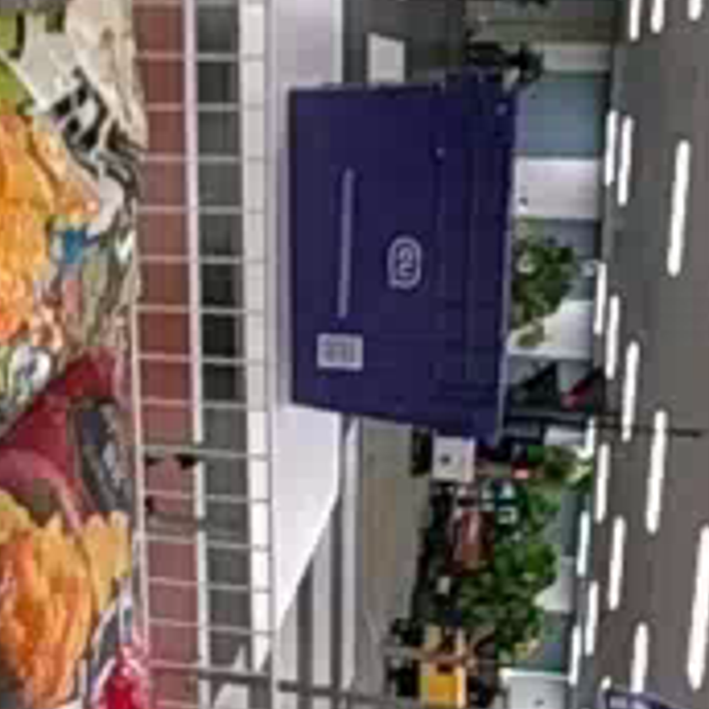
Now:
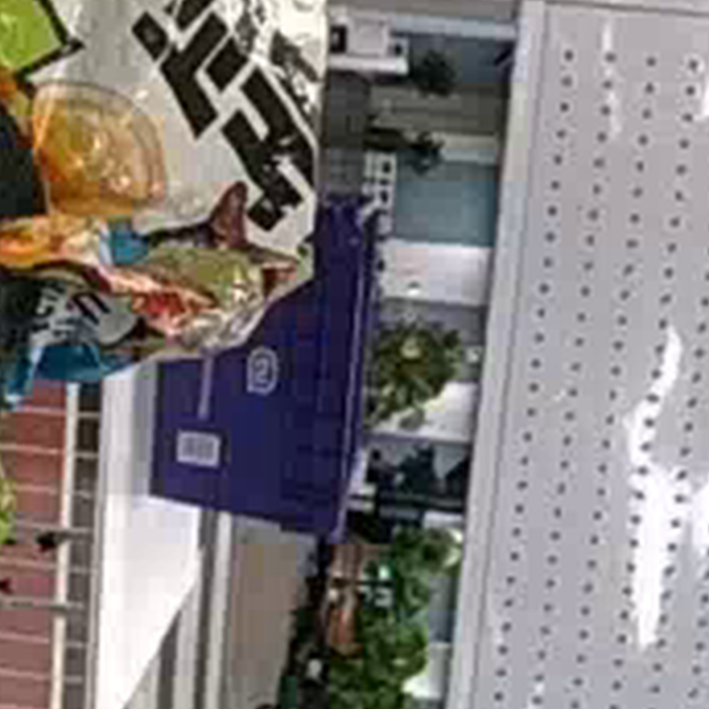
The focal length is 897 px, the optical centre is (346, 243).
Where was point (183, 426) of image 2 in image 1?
[321, 328]
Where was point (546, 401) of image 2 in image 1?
out of view
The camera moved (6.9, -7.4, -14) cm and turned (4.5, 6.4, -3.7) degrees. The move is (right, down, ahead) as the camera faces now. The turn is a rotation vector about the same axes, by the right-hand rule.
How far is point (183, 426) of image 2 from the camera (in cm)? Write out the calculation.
In image 1: (321, 328)
Lens distortion: small
Corrected for the turn = (321, 328) rotated by (-4.5, -6.4, 3.7) degrees = (211, 396)
Shift in y = 396 - 426 = -30 px
Pixels from centre = 396 - 243 = 153 px
Depth = (focal length * move down - pixels from centre * move ahead) / shift = (897 * (-7.4) - 153 * (-14)) / (-30) = (-6637.8 - (-2142)) / (-30) = -4495.8 / (-30) = 149.9 cm
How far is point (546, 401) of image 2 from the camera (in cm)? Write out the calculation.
In image 1: out of view, so can't triangulate
Depth ≈ 57.6 cm
